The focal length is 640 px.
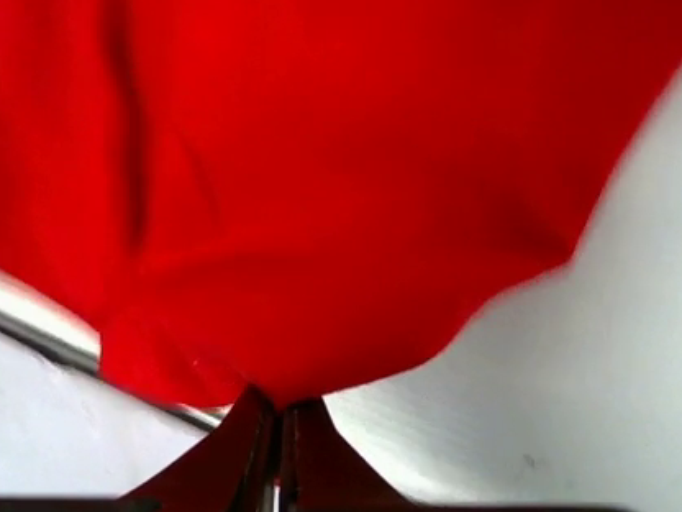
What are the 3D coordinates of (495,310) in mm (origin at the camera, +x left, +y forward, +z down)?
(-39, 163, 14)

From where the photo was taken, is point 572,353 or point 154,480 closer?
point 154,480

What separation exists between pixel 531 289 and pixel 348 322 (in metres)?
0.045

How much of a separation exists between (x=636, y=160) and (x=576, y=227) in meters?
0.017

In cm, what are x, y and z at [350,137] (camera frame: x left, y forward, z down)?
(-0.2, 13.7, -2.5)

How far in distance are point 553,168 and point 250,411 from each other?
7.6 cm

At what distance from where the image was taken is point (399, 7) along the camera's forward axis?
4.75 inches

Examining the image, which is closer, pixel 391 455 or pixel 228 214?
pixel 228 214

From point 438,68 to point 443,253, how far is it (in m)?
0.039

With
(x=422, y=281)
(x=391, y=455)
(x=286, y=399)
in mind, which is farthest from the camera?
(x=391, y=455)

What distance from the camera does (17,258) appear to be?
0.667ft

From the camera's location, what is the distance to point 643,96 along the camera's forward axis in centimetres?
12.1

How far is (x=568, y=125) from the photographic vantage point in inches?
4.94

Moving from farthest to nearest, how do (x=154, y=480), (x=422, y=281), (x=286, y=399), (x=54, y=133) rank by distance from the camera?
1. (x=54, y=133)
2. (x=422, y=281)
3. (x=286, y=399)
4. (x=154, y=480)

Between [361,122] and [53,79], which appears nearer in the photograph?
[361,122]

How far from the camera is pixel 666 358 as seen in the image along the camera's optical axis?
0.153m

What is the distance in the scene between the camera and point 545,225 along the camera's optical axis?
137mm

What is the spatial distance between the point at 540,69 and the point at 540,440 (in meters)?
0.108

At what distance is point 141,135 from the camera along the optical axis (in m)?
0.158

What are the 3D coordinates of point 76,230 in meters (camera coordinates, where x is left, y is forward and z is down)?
(0.076, 0.183, -0.007)

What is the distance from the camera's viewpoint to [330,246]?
0.146 metres

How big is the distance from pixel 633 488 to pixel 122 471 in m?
0.212

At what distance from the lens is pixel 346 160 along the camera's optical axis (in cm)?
14.0
